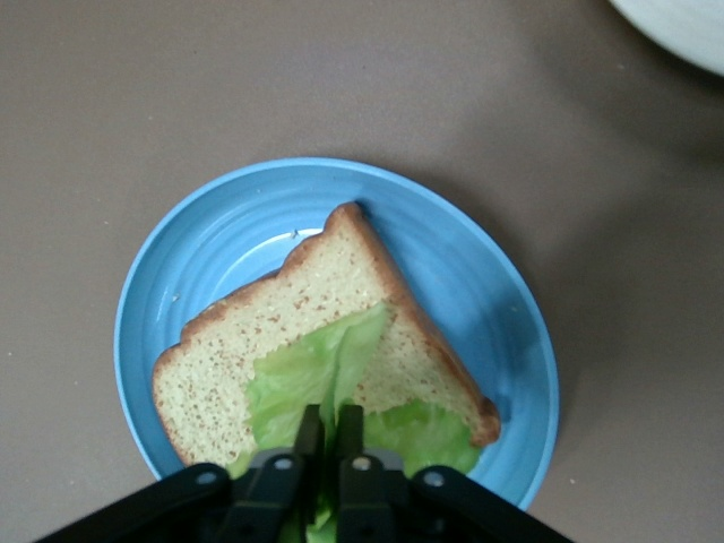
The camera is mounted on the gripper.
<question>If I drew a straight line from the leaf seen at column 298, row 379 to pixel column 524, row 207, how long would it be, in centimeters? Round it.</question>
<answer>about 12 centimeters</answer>
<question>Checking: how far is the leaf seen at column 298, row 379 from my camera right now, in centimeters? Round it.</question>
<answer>about 18 centimeters</answer>
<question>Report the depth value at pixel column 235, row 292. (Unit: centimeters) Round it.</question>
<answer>about 19 centimeters</answer>
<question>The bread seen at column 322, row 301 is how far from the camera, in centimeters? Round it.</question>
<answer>about 18 centimeters</answer>
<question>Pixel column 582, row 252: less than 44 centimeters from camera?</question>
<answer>yes</answer>
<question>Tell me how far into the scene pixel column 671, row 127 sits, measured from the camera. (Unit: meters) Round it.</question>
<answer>about 0.16 meters</answer>
